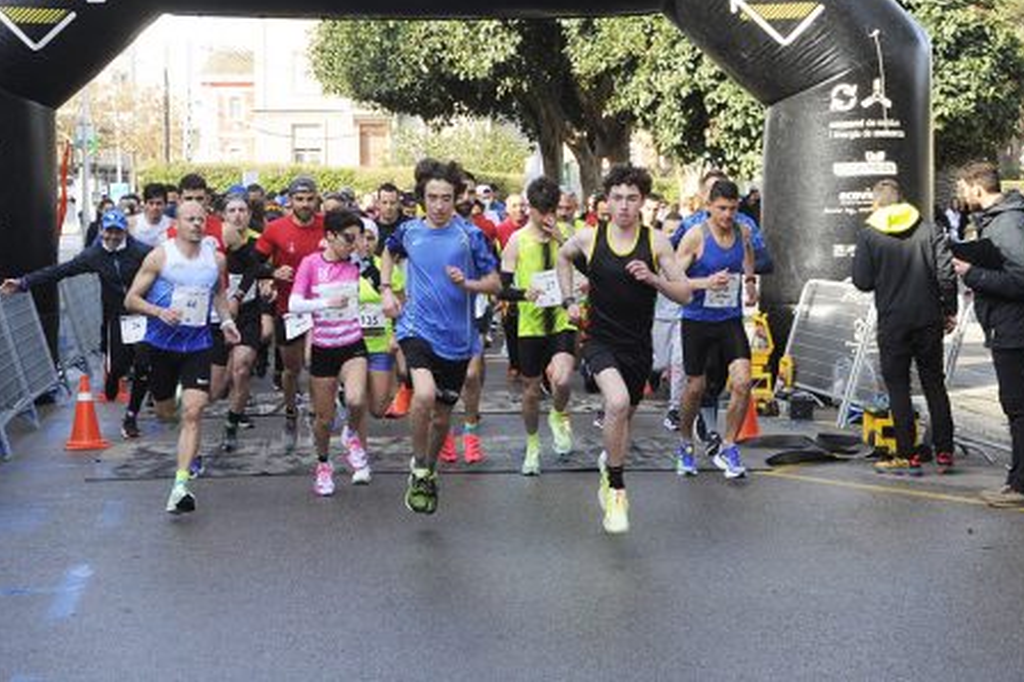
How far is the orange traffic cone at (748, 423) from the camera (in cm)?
1210.9
